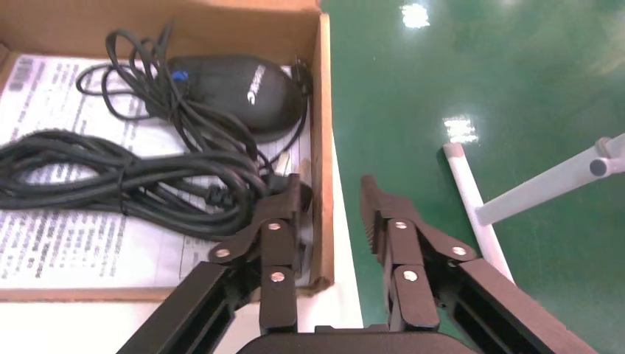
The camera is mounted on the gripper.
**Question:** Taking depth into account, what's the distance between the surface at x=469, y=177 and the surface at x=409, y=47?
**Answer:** 46.7 cm.

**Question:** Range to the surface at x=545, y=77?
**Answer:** 108.4 cm.

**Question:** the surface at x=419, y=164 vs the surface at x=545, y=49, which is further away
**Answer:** The surface at x=545, y=49.

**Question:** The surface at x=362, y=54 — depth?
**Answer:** 101.3 cm.

